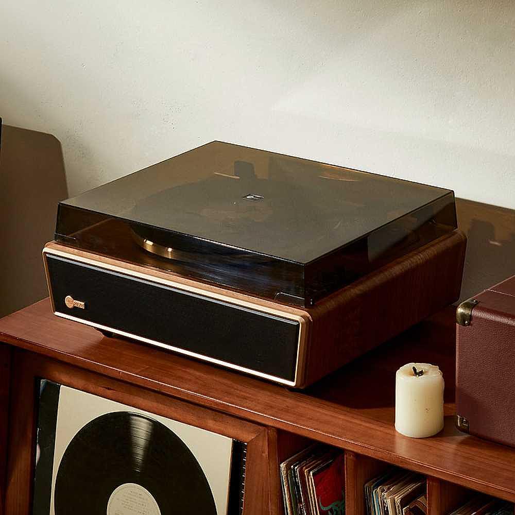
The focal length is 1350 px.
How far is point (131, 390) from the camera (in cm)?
187.6
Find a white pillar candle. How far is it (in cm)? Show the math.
Pixel: (418, 400)
Endpoints: (418, 438), (419, 363)
Size in the image = √((419 - 418)² + (438 - 363)²) = 75 px
Physical size ≈ 9.3 cm
Depth = focal length × physical size / size in the image = 1350 × 9.3 / 75 = 167.4 cm
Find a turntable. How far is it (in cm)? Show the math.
Pixel: (257, 259)
Endpoints: (44, 253), (461, 262)
Size in the image = √((461 - 44)² + (262 - 253)²) = 417 px
Physical size ≈ 56.2 cm
Depth = focal length × physical size / size in the image = 1350 × 56.2 / 417 = 181.9 cm
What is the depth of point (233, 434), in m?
1.801
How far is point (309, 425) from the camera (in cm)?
172.1
